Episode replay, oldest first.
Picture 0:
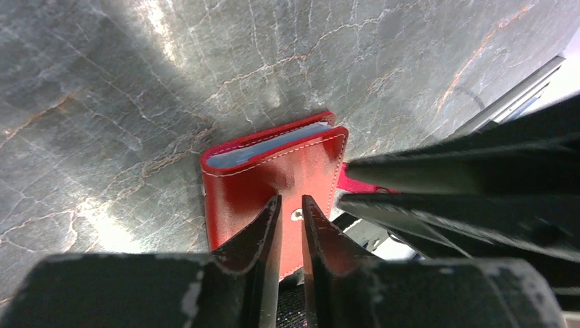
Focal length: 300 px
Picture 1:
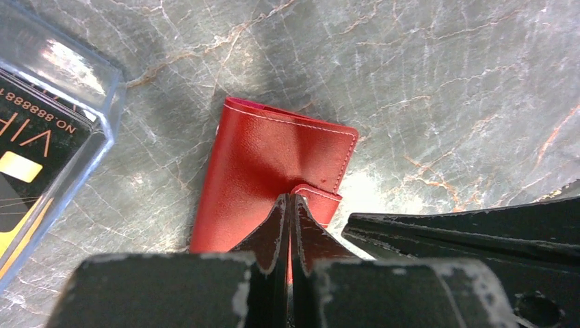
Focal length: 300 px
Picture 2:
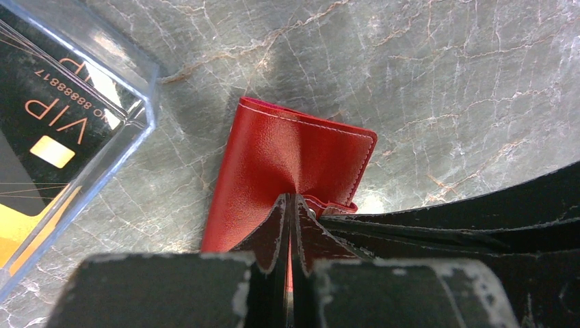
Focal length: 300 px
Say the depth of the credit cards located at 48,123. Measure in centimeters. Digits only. 10.3
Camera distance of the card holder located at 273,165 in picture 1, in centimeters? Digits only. 14.8
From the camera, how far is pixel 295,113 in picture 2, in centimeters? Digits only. 14.1
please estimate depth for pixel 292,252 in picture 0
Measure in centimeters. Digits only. 18.3
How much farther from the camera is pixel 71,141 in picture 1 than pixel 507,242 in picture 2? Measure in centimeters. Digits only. 2.5
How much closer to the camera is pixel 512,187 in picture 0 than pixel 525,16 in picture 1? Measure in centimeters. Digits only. 7.6
